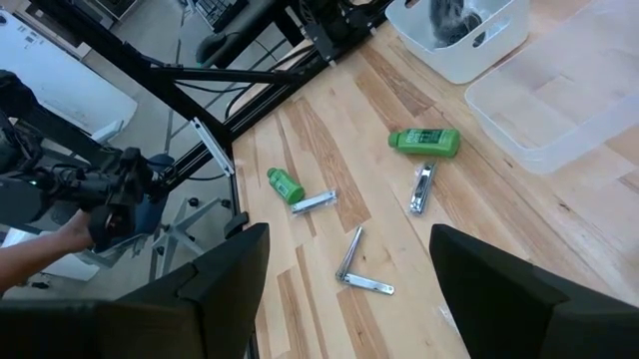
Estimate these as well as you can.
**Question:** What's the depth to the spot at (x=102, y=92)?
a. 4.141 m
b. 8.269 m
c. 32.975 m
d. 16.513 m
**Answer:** a

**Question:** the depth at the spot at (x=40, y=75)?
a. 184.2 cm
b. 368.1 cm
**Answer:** b

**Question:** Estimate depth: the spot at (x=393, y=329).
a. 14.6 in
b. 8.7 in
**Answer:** a

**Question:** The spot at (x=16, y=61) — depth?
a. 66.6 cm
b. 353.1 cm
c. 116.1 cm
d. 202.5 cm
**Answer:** b

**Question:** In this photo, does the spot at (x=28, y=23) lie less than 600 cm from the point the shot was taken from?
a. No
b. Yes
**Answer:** b

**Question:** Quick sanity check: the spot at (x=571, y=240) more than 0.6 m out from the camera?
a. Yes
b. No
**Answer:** b

